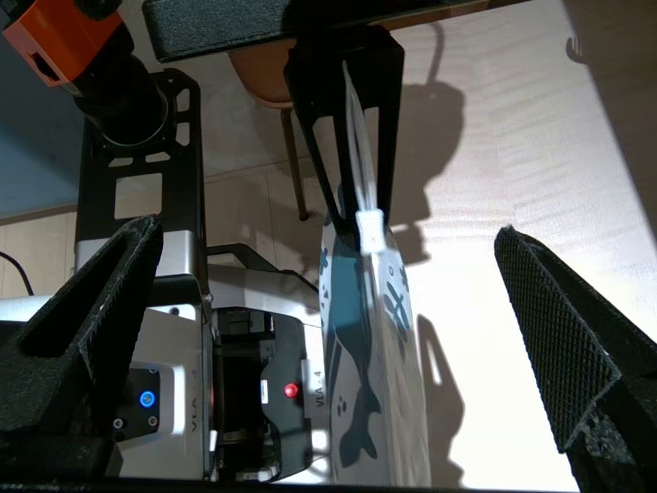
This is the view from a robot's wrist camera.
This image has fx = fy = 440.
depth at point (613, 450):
7.6 cm
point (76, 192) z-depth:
127.0 cm
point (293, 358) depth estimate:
84.4 cm
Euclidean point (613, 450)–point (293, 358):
79.8 cm
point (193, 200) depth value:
52.2 cm
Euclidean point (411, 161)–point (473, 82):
8.5 cm
